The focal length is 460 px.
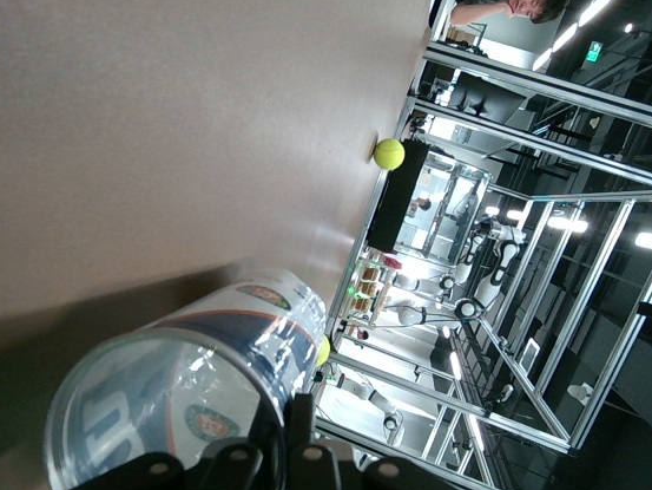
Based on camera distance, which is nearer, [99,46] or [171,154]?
[99,46]

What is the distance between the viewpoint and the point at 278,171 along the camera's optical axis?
0.337 m

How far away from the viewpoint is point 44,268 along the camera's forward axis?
13.0 centimetres

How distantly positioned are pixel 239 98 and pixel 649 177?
2.051 metres

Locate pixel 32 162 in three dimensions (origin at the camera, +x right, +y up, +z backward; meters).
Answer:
(-0.074, 0.021, -0.113)

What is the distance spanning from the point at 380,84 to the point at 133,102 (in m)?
0.618

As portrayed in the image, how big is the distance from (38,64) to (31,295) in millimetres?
63

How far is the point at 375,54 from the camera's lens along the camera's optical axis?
58.1cm

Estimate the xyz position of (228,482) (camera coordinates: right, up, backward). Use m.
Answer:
(-0.023, -0.056, -0.105)

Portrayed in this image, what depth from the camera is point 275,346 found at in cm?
16.2

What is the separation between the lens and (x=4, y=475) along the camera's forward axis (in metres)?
0.141

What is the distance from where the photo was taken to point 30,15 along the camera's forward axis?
10.0 centimetres

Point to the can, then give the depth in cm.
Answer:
[171,402], 19.4 cm

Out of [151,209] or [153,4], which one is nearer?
[153,4]

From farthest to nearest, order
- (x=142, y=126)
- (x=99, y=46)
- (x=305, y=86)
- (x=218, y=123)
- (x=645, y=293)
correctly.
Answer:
(x=645, y=293)
(x=305, y=86)
(x=218, y=123)
(x=142, y=126)
(x=99, y=46)

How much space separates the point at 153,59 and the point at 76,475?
0.137 metres

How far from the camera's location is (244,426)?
0.207 m

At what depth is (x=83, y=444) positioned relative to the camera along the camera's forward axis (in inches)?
5.83
